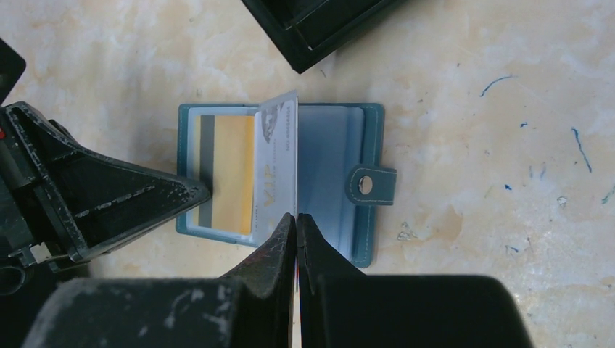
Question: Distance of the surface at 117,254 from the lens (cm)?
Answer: It's roughly 28.2 cm from the lens.

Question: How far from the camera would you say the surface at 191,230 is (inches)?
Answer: 9.8 in or so.

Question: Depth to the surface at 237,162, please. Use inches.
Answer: It's roughly 8.9 in from the lens.

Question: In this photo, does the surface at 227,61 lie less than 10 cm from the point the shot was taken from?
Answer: No

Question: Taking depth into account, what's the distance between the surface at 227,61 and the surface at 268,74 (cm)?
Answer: They're about 3.9 cm apart.

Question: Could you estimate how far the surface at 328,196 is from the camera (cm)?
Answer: I'd say 19.7 cm.

